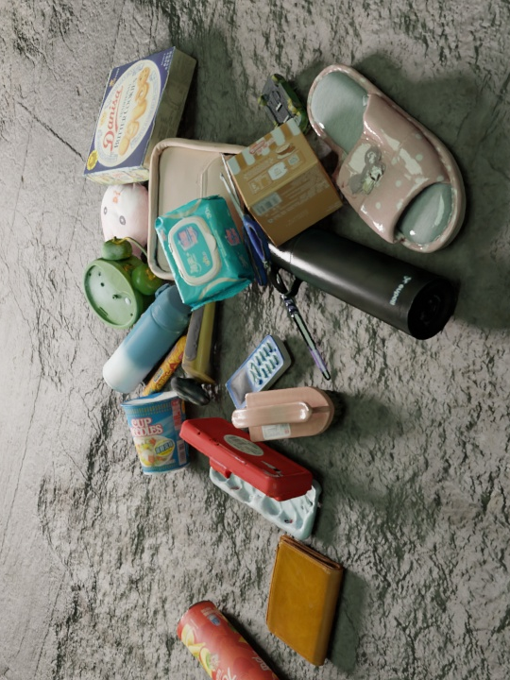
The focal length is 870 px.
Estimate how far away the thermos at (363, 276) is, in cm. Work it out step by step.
Edge pixels: (270, 245), (441, 329)
Actual span parallel to the image plane ≈ 21.2 cm
Apparent span = sqrt((441 - 270)^2 + (329 - 245)^2) = 191 px
Depth = focal length * actual span / apparent span = 870 * 21.2 / 191 = 96.6 cm
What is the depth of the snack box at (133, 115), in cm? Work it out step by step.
Edge pixels: (159, 51), (122, 184)
Actual span parallel to the image plane ≈ 20.4 cm
Apparent span = sqrt((159 - 122)^2 + (184 - 51)^2) = 138 px
Depth = focal length * actual span / apparent span = 870 * 20.4 / 138 = 128.6 cm
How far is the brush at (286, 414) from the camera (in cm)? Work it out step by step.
Edge pixels: (231, 419), (341, 408)
Actual span parallel to the image plane ≈ 13.4 cm
Apparent span = sqrt((341 - 231)^2 + (419 - 408)^2) = 111 px
Depth = focal length * actual span / apparent span = 870 * 13.4 / 111 = 105.0 cm
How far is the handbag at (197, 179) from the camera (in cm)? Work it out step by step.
Edge pixels: (172, 137), (172, 280)
Actual span parallel to the image plane ≈ 18.7 cm
Apparent span = 280 - 137 = 143 px
Depth = focal length * actual span / apparent span = 870 * 18.7 / 143 = 113.8 cm
